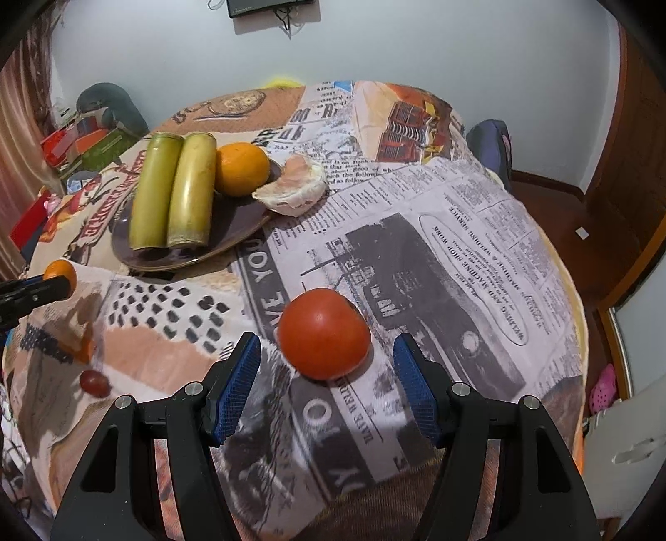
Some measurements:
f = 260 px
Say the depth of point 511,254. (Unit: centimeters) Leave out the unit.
18.1
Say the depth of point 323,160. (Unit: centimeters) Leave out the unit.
28.1
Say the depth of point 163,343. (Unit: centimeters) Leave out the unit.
15.1
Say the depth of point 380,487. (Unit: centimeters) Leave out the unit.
9.8
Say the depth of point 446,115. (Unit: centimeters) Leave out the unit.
40.2
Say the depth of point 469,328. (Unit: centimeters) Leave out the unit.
14.8
